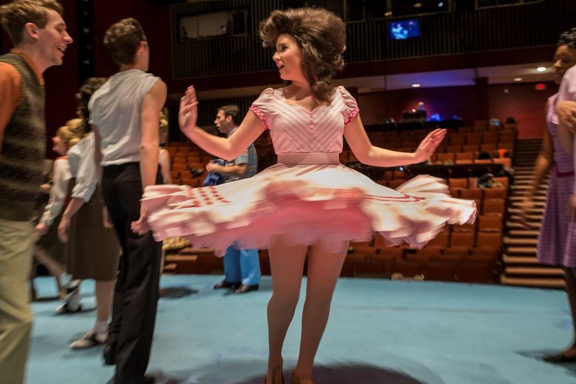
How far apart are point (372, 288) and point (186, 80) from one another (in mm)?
9807

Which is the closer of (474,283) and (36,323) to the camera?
(36,323)

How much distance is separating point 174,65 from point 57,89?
474 cm

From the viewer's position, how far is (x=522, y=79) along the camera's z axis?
1305 cm

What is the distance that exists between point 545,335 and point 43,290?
157 inches

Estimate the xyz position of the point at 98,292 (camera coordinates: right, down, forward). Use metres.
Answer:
(-1.06, 0.56, 2.62)

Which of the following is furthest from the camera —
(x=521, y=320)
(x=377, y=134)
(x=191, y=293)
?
(x=377, y=134)

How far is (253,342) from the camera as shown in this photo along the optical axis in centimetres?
246

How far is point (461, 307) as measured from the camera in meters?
3.18

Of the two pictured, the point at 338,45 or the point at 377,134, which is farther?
the point at 377,134

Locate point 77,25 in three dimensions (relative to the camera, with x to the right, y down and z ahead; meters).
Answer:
(-3.80, -2.99, 8.55)

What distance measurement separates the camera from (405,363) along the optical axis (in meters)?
2.11

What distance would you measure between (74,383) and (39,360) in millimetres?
458

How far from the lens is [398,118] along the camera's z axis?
12.2 metres

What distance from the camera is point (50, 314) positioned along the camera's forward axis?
328 cm

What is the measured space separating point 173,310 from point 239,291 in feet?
2.09

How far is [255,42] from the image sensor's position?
1196cm

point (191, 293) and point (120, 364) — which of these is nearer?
point (120, 364)

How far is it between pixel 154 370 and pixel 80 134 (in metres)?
1.58

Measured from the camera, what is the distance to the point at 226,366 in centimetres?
211

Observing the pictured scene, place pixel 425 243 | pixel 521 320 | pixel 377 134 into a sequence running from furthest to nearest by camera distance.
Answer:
1. pixel 377 134
2. pixel 521 320
3. pixel 425 243

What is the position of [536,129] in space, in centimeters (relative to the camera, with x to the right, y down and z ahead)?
(731, -183, 1382)

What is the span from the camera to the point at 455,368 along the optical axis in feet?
6.67
